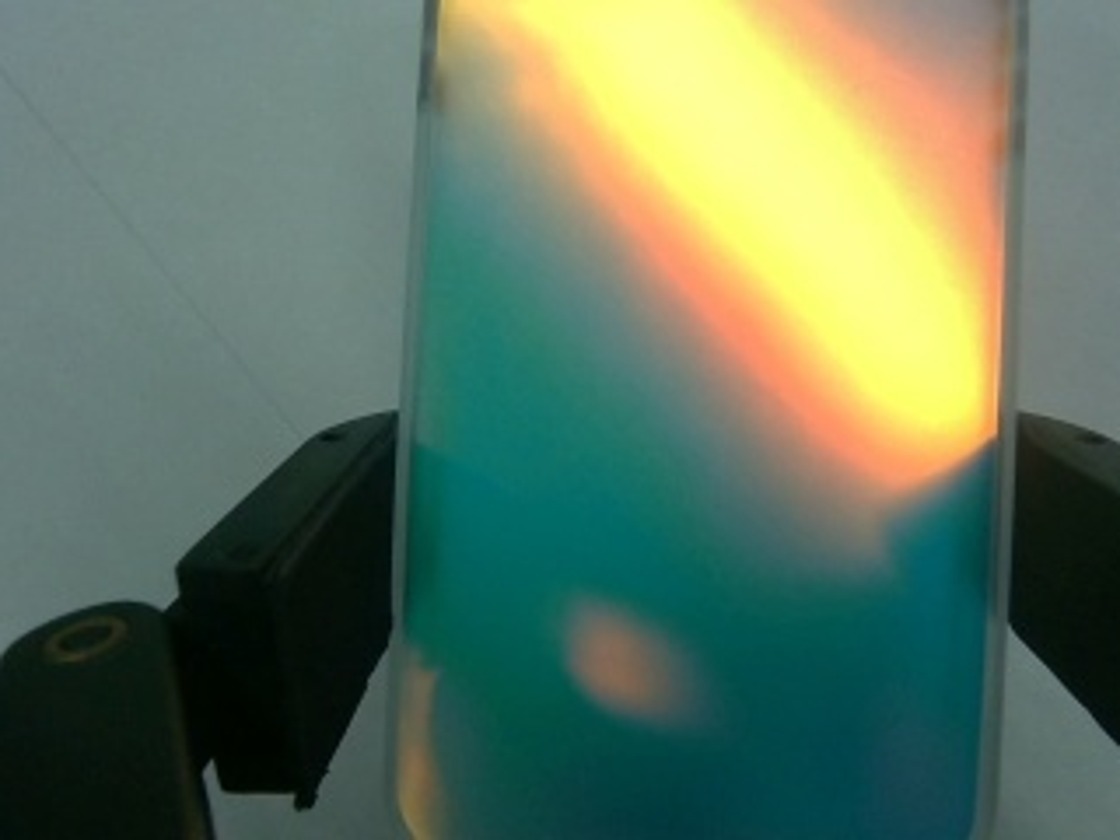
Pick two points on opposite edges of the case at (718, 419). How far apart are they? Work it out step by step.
Physical size ≈ 6.3 cm
Edges: (404, 409), (1009, 429)
Size in the image = √((1009 − 404)² + (429 − 409)²) = 605 px
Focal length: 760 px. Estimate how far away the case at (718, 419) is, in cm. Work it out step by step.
Distance = focal length × physical size ÷ size in the image = 760 × 6.3 ÷ 605 = 7.9 cm
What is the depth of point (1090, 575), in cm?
7.4
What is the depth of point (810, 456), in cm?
7.9
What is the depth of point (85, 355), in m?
0.164
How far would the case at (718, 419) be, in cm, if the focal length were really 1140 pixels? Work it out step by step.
Distance = focal length × physical size ÷ size in the image = 1140 × 6.3 ÷ 605 = 11.9 cm
